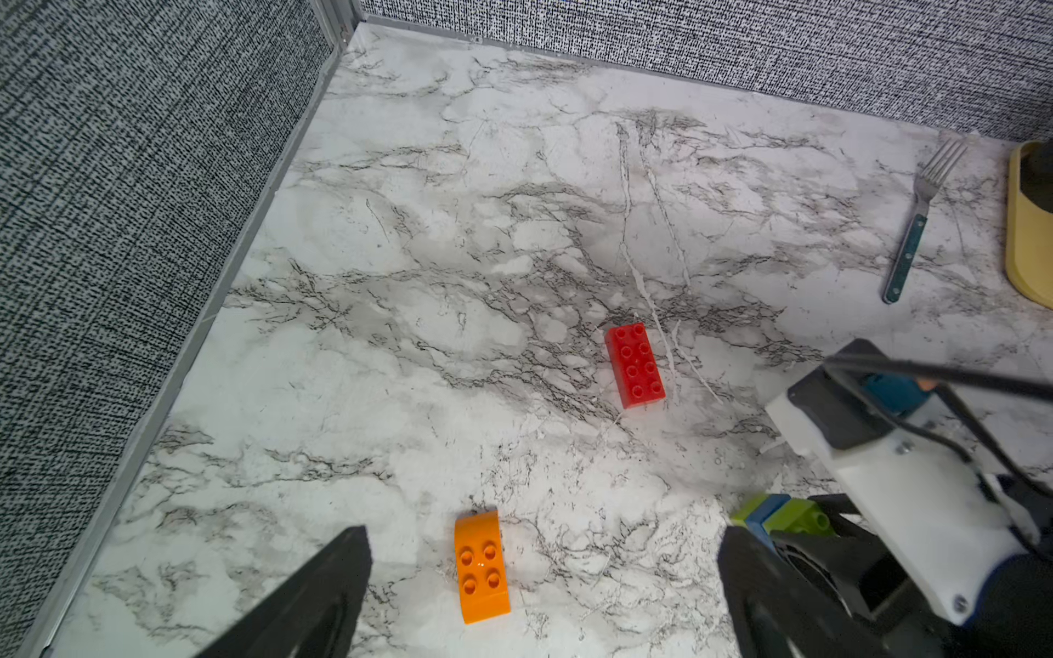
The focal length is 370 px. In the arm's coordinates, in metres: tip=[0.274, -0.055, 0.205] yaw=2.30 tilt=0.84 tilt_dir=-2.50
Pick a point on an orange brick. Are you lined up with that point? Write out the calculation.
Orange brick: at (477, 531)
Spot straight below the gripper: (515, 508)
Gap right in the picture ≈ -0.026 m
Gap up in the picture ≈ -0.013 m
Picture right, in the arm's axes = (cos(yaw), sin(yaw)) = (cos(2.30), sin(2.30)) = (-0.666, 0.746)
Picture up, in the arm's axes = (-sin(yaw), cos(yaw)) = (-0.746, -0.666)
Move = gap right · picture right + gap up · picture up = -0.026 · (-0.666, 0.746) + (-0.013) · (-0.746, -0.666) = (0.027, -0.011) m
Goal = tip + move = (0.274, -0.055) + (0.027, -0.011) = (0.301, -0.066) m
Length of the move = √(0.027² + (-0.011)²) = 0.029 m
Lined up (within 0.02 m)? 0.029 ≥ 0.02, so no
